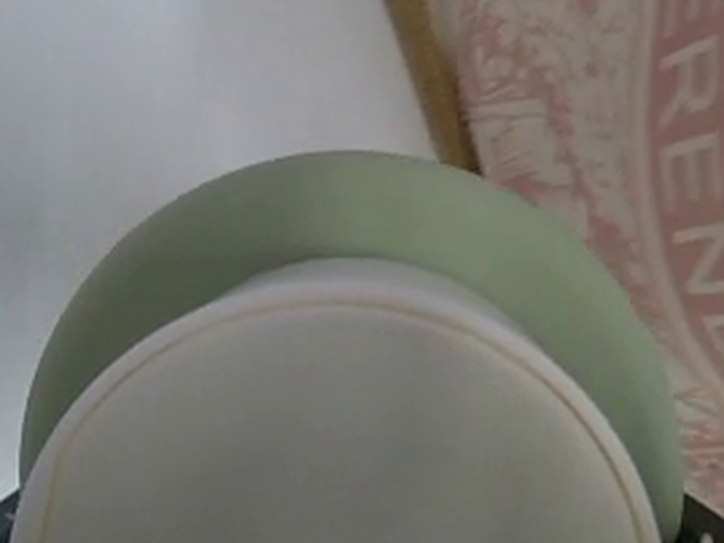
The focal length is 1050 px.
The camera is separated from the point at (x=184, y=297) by 11.3 centimeters.
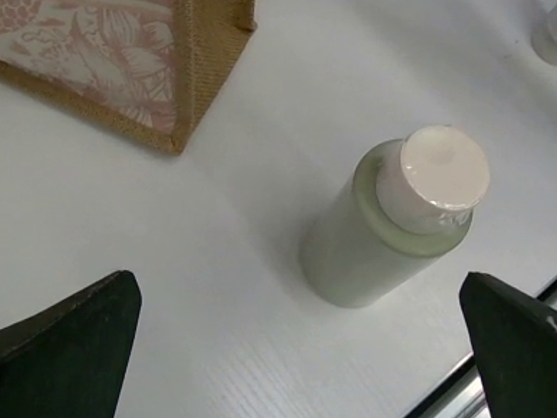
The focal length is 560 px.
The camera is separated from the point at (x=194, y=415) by 34.3 centimeters.
